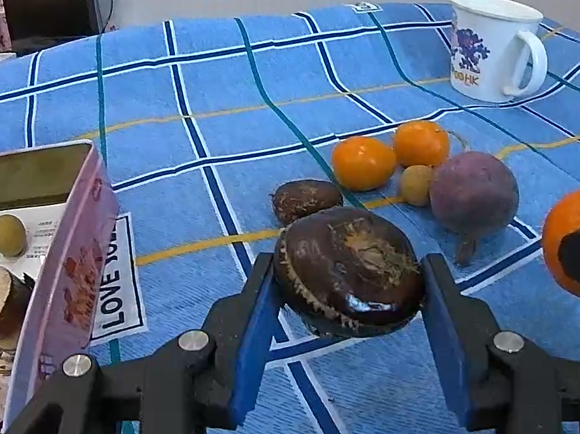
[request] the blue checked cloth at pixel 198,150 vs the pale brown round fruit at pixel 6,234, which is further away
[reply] the blue checked cloth
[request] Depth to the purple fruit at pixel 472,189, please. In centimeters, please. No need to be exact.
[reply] around 20 cm
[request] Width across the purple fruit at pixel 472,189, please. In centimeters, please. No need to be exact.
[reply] around 5 cm
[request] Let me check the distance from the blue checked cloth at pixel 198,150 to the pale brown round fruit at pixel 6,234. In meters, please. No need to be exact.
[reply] around 0.15 m
